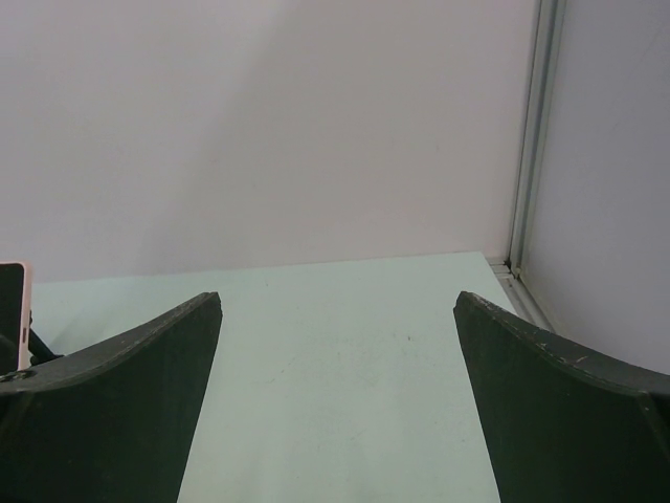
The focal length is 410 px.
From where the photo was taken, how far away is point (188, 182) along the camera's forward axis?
73.2 cm

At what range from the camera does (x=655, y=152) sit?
416 millimetres

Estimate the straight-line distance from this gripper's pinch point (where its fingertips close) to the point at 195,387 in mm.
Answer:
55

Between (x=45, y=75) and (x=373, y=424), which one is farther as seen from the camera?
(x=45, y=75)

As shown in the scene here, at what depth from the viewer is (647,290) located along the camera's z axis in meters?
0.439

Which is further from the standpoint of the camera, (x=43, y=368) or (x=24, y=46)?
(x=24, y=46)

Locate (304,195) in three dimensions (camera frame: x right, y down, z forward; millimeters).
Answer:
(-64, -107, 740)

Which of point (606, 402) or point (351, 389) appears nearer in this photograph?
point (606, 402)

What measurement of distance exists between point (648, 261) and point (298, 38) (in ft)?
1.788

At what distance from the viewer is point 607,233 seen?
19.78 inches

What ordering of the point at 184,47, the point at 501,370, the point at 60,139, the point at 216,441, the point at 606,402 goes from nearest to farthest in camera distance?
the point at 606,402, the point at 501,370, the point at 216,441, the point at 184,47, the point at 60,139

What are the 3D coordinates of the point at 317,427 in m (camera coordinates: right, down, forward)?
(-0.026, 0.205, 0.486)

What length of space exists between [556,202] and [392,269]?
294mm

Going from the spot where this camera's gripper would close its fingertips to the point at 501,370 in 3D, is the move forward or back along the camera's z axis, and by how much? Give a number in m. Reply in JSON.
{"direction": "back", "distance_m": 0.041}

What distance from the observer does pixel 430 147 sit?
692 millimetres

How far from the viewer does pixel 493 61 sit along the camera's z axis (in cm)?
62.3

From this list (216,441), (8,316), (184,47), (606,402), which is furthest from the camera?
(184,47)

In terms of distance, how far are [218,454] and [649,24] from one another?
65.3cm

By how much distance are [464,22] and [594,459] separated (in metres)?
0.664

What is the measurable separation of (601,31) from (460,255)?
1.343 ft

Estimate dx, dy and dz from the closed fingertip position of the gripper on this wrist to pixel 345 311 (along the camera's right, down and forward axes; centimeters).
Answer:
(1.1, 7.5, 52.0)

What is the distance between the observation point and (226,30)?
608mm

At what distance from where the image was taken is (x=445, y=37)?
23.96 inches

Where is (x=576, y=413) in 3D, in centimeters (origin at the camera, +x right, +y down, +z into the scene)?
(4.3, 2.9, 7.4)

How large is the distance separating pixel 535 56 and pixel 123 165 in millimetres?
700

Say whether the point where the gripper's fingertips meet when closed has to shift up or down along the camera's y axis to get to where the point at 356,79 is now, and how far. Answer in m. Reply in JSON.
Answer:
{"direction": "up", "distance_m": 0.293}

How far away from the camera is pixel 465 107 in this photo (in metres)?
0.659
